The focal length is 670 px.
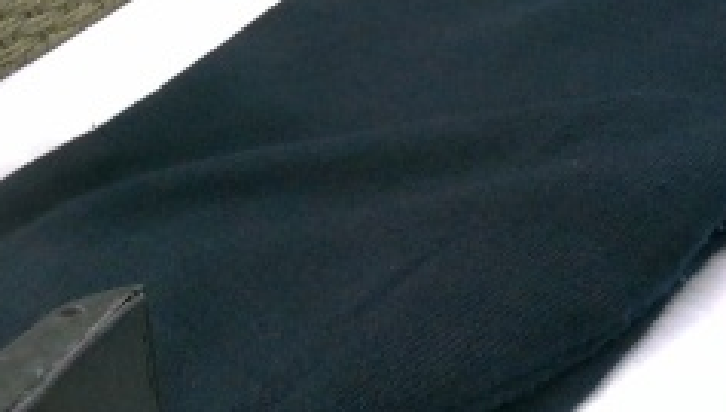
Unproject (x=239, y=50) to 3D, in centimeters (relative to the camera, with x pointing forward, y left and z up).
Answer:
(30.7, 5.5, 6.9)

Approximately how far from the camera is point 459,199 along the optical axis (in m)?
0.182

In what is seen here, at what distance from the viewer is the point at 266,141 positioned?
25.4 centimetres

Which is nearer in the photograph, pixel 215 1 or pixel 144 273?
pixel 144 273

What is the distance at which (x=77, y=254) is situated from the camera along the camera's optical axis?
217 mm

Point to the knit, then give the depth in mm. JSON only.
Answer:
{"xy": [434, 160], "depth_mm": 202}

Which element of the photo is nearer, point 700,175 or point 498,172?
point 700,175

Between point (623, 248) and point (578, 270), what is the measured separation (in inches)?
0.52

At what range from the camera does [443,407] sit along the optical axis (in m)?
0.144

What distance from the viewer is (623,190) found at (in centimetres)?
16.5

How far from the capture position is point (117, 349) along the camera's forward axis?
3.18 inches

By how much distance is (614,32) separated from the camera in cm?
23.5

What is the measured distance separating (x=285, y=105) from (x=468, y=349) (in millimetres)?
150

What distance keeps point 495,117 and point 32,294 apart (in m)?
0.154

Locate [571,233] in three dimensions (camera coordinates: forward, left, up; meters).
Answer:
(0.164, -0.052, -0.007)

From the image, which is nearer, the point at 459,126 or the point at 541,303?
the point at 541,303

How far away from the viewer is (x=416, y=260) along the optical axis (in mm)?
172

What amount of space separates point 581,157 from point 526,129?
0.022 metres
